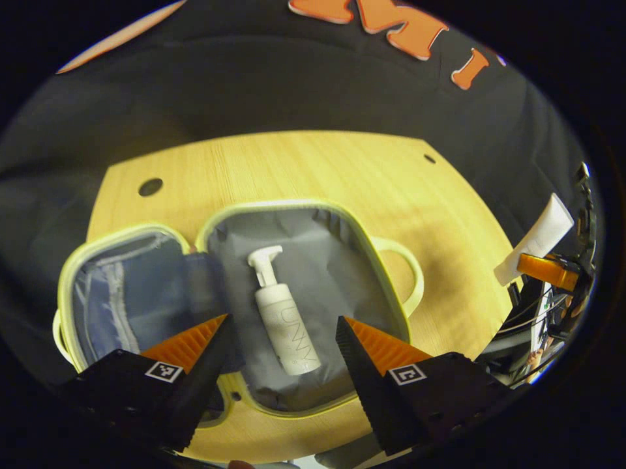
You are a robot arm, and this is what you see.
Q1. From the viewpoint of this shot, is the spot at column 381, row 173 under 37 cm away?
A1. No.

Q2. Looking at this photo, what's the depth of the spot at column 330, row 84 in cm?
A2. Roughly 34.5 cm.

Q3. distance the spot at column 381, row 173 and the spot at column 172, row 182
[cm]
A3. Roughly 51.1 cm.

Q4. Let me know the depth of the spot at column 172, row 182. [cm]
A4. Roughly 35.1 cm.

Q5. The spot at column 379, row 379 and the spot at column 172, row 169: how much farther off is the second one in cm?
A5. Roughly 29.5 cm.

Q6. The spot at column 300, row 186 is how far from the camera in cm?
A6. Roughly 42.9 cm.

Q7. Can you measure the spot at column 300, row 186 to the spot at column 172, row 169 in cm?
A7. Roughly 29.3 cm.

